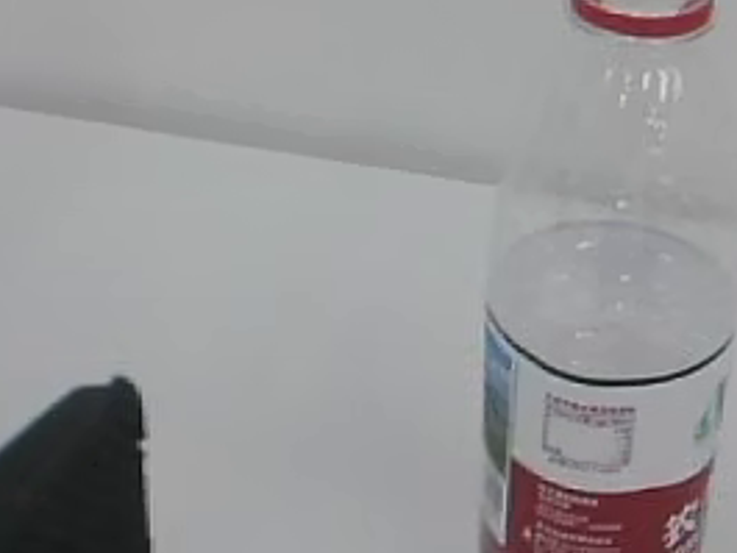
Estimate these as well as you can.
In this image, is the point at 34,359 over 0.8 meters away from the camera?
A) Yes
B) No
B)
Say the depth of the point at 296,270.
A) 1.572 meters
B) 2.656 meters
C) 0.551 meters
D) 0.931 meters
C)
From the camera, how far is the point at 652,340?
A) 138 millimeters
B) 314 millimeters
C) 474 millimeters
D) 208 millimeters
B)
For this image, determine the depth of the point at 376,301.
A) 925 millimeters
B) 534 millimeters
B)
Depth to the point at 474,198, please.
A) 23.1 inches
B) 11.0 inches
A)
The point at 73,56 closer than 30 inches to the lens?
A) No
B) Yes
B)
